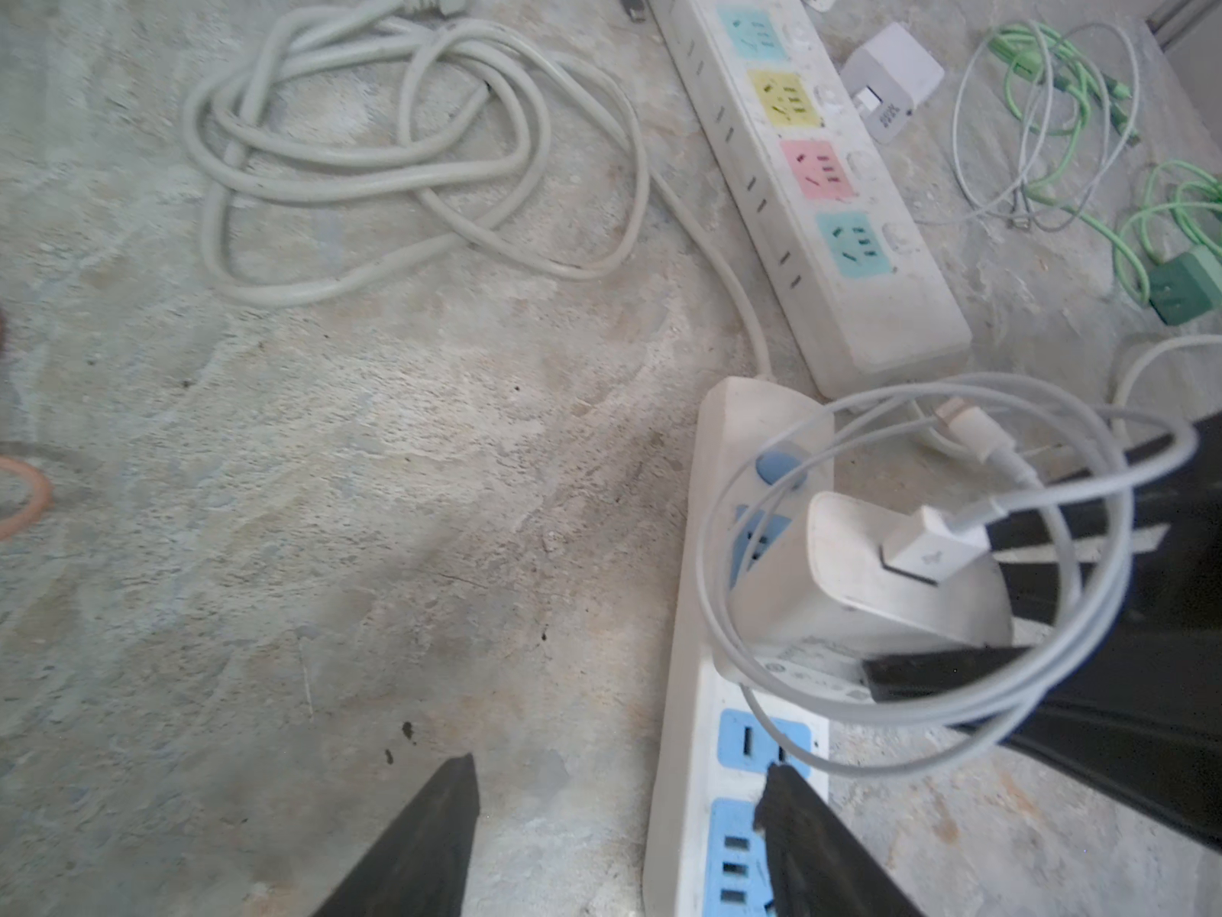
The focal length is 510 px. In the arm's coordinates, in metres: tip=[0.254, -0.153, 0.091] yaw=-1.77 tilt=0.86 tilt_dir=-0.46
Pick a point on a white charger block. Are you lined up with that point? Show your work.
White charger block: pixel (891, 74)
Spot straight below the gripper: (538, 743)
Gap right in the image ≈ 0.190 m
Gap up in the image ≈ 0.341 m
Image right, in the arm's axes = (cos(yaw), sin(yaw)) = (cos(-1.77), sin(-1.77)) = (-0.198, -0.980)
Image up, in the arm's axes = (-sin(yaw), cos(yaw)) = (0.980, -0.198)
Move = gap right × image right + gap up × image up = 0.190 × (-0.198, -0.980) + 0.341 × (0.980, -0.198) = (0.297, -0.254) m
New position = tip + move = (0.254, -0.153) + (0.297, -0.254) = (0.551, -0.407) m
Length of the move = √(0.297² + (-0.254)²) = 0.391 m
Lined up (within 0.02 m)? 0.391 ≥ 0.02, so no
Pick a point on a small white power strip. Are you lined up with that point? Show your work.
Small white power strip: pixel (876, 319)
Spot straight below the gripper: (538, 743)
Gap right in the image ≈ 0.142 m
Gap up in the image ≈ 0.165 m
Image right, in the arm's axes = (cos(yaw), sin(yaw)) = (cos(-1.77), sin(-1.77)) = (-0.198, -0.980)
Image up, in the arm's axes = (-sin(yaw), cos(yaw)) = (0.980, -0.198)
Move = gap right × image right + gap up × image up = 0.142 × (-0.198, -0.980) + 0.165 × (0.980, -0.198) = (0.134, -0.172) m
New position = tip + move = (0.254, -0.153) + (0.134, -0.172) = (0.388, -0.325) m
Length of the move = √(0.134² + (-0.172)²) = 0.218 m
Lined up (within 0.02 m)? 0.218 ≥ 0.02, so no
